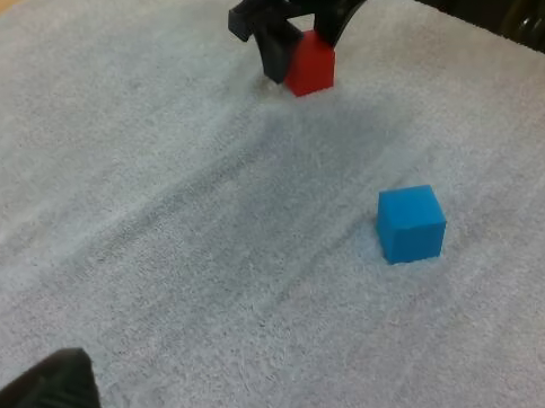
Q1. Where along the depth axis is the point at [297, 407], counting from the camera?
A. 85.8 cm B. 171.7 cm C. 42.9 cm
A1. C

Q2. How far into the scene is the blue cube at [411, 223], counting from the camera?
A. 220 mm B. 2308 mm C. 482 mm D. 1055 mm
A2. C

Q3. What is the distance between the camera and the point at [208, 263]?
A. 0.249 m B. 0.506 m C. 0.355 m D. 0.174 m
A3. B

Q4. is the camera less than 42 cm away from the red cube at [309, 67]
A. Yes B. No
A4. B

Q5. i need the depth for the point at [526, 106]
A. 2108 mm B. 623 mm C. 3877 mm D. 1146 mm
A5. B

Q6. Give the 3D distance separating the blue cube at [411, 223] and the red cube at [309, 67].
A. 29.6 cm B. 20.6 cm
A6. B

